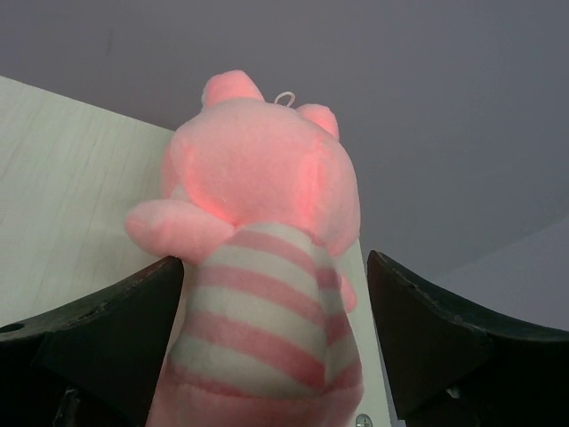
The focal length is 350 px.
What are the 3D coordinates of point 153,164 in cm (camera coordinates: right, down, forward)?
(-8.5, -3.3, 22.3)

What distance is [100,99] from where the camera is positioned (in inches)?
12.74

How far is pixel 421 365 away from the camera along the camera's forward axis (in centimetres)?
9.1

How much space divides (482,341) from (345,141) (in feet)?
1.040

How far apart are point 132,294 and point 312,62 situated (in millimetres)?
253

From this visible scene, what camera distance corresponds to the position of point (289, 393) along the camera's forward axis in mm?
109

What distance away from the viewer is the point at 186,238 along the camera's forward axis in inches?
5.00

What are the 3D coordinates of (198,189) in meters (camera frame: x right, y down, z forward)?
(-0.033, -0.010, 0.133)

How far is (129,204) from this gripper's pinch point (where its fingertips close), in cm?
10.2

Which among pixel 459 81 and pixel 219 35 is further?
pixel 459 81

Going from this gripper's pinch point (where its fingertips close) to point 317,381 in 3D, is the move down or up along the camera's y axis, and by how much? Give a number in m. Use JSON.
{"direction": "down", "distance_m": 0.035}

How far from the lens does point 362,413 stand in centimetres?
20.1

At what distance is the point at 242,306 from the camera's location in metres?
0.116

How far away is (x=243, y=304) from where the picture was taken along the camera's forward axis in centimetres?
11.6

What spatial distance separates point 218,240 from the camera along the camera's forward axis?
0.426 feet

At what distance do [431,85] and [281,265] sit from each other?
26.5 centimetres

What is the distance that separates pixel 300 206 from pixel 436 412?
3.09 inches

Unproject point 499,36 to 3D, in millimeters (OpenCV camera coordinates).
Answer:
(167, -142, 273)

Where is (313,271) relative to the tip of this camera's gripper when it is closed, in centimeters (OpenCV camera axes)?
(1.5, 0.1, -2.2)

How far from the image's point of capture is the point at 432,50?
0.285 m

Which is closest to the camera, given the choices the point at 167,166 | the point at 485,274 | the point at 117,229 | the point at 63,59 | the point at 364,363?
the point at 167,166

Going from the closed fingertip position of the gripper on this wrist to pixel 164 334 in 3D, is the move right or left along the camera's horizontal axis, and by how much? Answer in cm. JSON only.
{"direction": "left", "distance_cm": 3.9}

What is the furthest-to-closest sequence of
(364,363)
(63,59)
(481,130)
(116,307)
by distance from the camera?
(481,130) > (63,59) > (364,363) > (116,307)

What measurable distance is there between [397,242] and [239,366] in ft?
1.448

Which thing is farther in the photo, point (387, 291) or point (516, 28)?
point (516, 28)

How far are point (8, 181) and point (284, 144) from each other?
0.144 meters

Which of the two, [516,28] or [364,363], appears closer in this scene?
[364,363]
